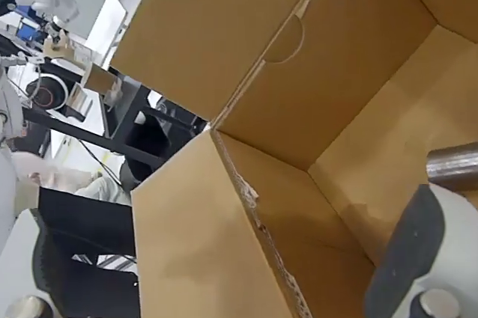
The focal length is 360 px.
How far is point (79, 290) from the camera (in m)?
1.015
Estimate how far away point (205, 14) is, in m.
0.324
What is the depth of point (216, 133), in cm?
38.7
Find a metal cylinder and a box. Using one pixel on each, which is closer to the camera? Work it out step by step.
Metal cylinder: at (477, 164), depth ≈ 29.2 cm
Box: at (344, 47), depth ≈ 37.5 cm
Depths: 29.2 < 37.5
Closer: metal cylinder
